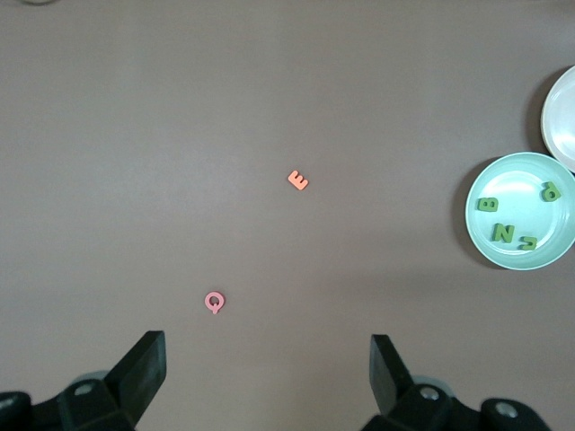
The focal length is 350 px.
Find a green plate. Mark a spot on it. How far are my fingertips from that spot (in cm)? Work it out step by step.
Where the fingertips would meet: pixel (268, 350), depth ≈ 16.4 cm
Green plate: pixel (519, 206), depth ≈ 60.0 cm
Forward = object depth − fingertip depth = 60.0 − 16.4 = 43.6 cm
Right of the fingertips ≈ 40.9 cm
Down from the fingertips ≈ -8.4 cm
Distance = √(forward² + right² + down²) = √(43.6² + 40.9² + (-8.4)²) = 60.4 cm
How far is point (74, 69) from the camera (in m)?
0.598
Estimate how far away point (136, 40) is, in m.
0.595
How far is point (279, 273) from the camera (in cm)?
61.3
